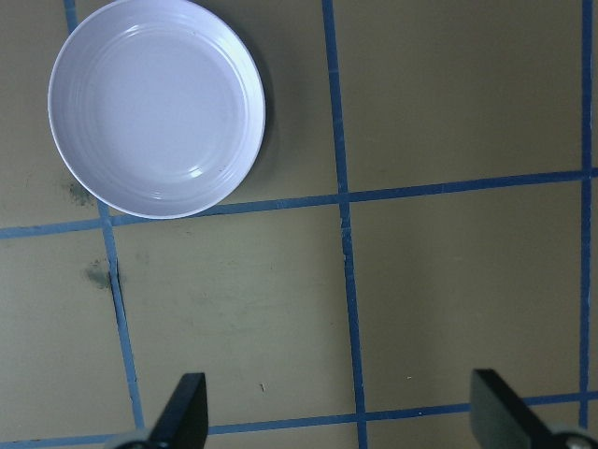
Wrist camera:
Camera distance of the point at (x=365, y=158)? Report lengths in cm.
42.3 cm
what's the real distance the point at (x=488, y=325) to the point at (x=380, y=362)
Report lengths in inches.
4.6 in
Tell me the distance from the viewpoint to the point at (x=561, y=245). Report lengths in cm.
43.5 cm
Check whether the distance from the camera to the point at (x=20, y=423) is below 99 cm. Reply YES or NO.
YES
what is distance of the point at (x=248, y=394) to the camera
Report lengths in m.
0.462 m
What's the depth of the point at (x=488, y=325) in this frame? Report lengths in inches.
17.7 in
